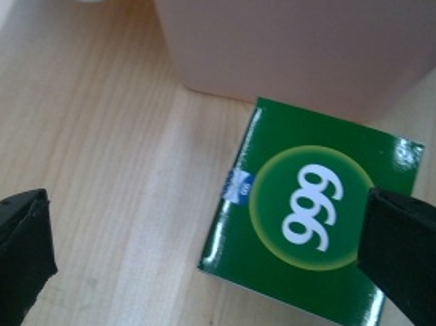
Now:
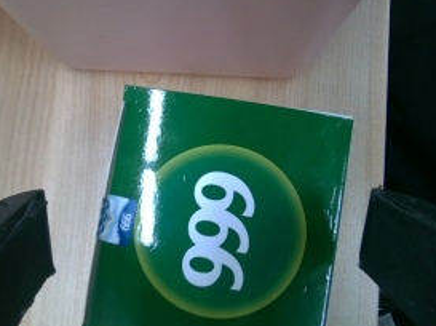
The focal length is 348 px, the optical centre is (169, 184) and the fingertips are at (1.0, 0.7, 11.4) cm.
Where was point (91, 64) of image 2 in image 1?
[207, 87]
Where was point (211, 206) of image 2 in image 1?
[310, 187]
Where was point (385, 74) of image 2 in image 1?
out of view
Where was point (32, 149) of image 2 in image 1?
[146, 144]
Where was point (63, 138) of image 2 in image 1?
[172, 140]
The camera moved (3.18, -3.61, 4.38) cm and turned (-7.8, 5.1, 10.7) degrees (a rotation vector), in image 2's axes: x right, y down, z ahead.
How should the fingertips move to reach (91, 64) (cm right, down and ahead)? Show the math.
Same point in image 1: (207, 87)
Lens distortion: small
With the camera's turn undone = (207, 87) rotated by (7.8, -5.1, -10.7) degrees = (153, 31)
Disparity in x = 153 - 91 = 62 px
Pixels from centre = 153 - 169 = -16 px
Depth = (focal length * move right - pixels from centre * move ahead) / disparity = (348 * 3.18 - (-16) * 4.38) / 62 = (1106.64 - (-70.08)) / 62 = 1176.72 / 62 = 19.0 cm
Right of the camera = (x - centre x) * depth / focal length = (91 - 169) * 19.0 / 348 = -4.3 cm
Down from the camera = (y - centre y) * depth / focal length = (64 - 184) * 19.0 / 348 = -6.6 cm
Offset = (right, down, depth) - fingertips = (-4.3, -6.6, 19.0) - (1.0, 0.7, 11.4) = (-5.3, -7.3, 7.6) cm
Between the fingers? no
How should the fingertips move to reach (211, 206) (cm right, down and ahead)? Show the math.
Same point in image 1: (310, 187)
Lens distortion: small
With the camera's turn undone = (310, 187) rotated by (7.8, -5.1, -10.7) degrees = (271, 117)
Disparity in y = 117 - 206 = -89 px
Pixels from centre = 117 - 184 = -67 px
Depth = (focal length * move down - pixels from centre * move ahead) / disparity = (348 * (-3.61) - (-67) * 4.38) / (-89) = (-1256.28 - (-293.46)) / (-89) = -962.82 / (-89) = 10.8 cm
Right of the camera = (x - centre x) * depth / focal length = (211 - 169) * 10.8 / 348 = 1.3 cm
Down from the camera = (y - centre y) * depth / focal length = (206 - 184) * 10.8 / 348 = 0.7 cm
Offset = (right, down, depth) - fingertips = (1.3, 0.7, 10.8) - (1.0, 0.7, 11.4) = (0.3, 0.0, -0.6) cm
Between the fingers? yes
